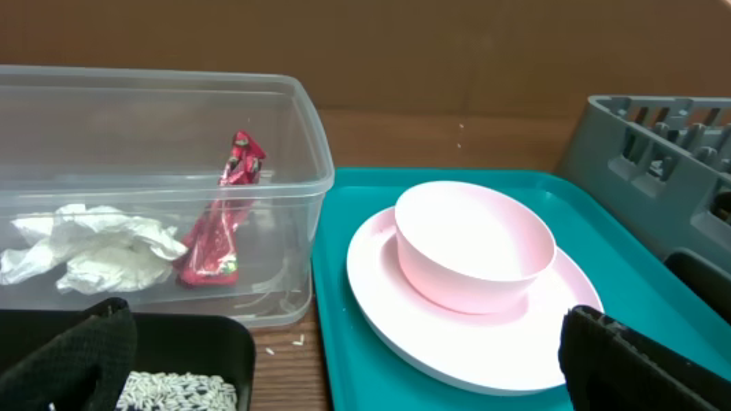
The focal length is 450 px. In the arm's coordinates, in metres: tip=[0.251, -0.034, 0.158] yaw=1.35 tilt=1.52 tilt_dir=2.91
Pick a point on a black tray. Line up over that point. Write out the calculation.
Black tray: pixel (200, 344)
Going straight down, the gripper lands: below the picture
Gap right in the picture ~ -0.063 m
Gap up in the picture ~ 0.100 m
Picture right, in the arm's axes = (cos(yaw), sin(yaw)) = (cos(1.35), sin(1.35)) = (0.219, 0.976)
Picture up, in the arm's axes = (-sin(yaw), cos(yaw)) = (-0.976, 0.219)
Move = gap right * picture right + gap up * picture up = -0.063 * (0.219, 0.976) + 0.100 * (-0.976, 0.219) = (-0.111, -0.040) m
Goal = tip + move = (0.251, -0.034) + (-0.111, -0.040) = (0.140, -0.074) m
Length of the move = sqrt((-0.111)**2 + (-0.040)**2) = 0.118 m
Already lined up (within 0.02 m)? 0.118 >= 0.02, so no
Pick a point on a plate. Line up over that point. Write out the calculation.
Plate: pixel (490, 354)
Going straight down, the gripper lands: below the picture
Gap right in the picture ~ 0.115 m
Gap up in the picture ~ 0.124 m
Picture right, in the arm's axes = (cos(yaw), sin(yaw)) = (cos(1.35), sin(1.35)) = (0.219, 0.976)
Picture up, in the arm's axes = (-sin(yaw), cos(yaw)) = (-0.976, 0.219)
Move = gap right * picture right + gap up * picture up = 0.115 * (0.219, 0.976) + 0.124 * (-0.976, 0.219) = (-0.096, 0.139) m
Goal = tip + move = (0.251, -0.034) + (-0.096, 0.139) = (0.155, 0.105) m
Length of the move = sqrt((-0.096)**2 + 0.139**2) = 0.169 m
Already lined up (within 0.02 m)? 0.169 >= 0.02, so no
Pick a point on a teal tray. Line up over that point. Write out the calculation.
Teal tray: pixel (648, 299)
Going straight down, the gripper lands: below the picture
Gap right in the picture ~ 0.271 m
Gap up in the picture ~ 0.196 m
Picture right, in the arm's axes = (cos(yaw), sin(yaw)) = (cos(1.35), sin(1.35)) = (0.219, 0.976)
Picture up, in the arm's axes = (-sin(yaw), cos(yaw)) = (-0.976, 0.219)
Move = gap right * picture right + gap up * picture up = 0.271 * (0.219, 0.976) + 0.196 * (-0.976, 0.219) = (-0.132, 0.307) m
Goal = tip + move = (0.251, -0.034) + (-0.132, 0.307) = (0.119, 0.273) m
Length of the move = sqrt((-0.132)**2 + 0.307**2) = 0.334 m
Already lined up (within 0.02 m)? 0.334 >= 0.02, so no
